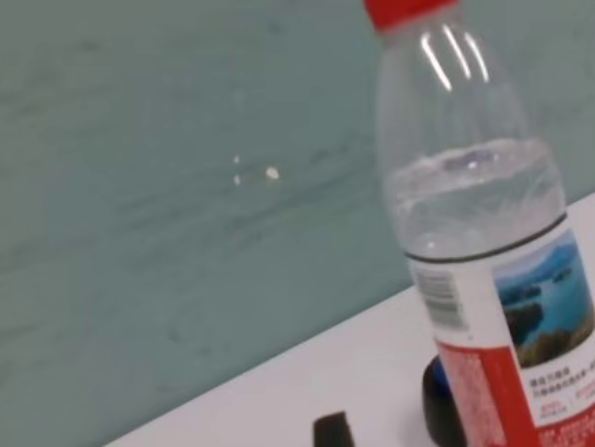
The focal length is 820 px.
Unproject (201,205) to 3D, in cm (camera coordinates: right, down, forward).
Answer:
(-6.5, -1.2, 55.9)

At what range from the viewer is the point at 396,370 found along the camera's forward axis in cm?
50.9

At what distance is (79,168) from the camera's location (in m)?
0.522

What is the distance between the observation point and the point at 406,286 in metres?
0.637

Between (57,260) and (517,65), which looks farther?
(517,65)

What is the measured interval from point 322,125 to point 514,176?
31.7cm

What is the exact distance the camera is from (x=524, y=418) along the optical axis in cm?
30.5

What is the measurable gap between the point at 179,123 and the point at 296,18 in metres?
0.111

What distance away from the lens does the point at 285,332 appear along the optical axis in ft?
1.955

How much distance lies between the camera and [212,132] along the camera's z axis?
55.7cm

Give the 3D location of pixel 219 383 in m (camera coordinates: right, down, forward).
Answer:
(-0.055, 0.112, 0.577)

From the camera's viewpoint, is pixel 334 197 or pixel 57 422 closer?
pixel 57 422

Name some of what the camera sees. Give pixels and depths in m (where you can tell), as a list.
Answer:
- bottle (495, 244): 0.285 m
- button (444, 406)

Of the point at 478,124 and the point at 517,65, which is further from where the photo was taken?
the point at 517,65

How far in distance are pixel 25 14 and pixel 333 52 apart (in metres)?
0.207

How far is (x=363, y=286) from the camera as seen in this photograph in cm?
62.1

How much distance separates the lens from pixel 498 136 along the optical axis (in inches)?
11.29

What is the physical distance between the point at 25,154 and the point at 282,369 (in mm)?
217
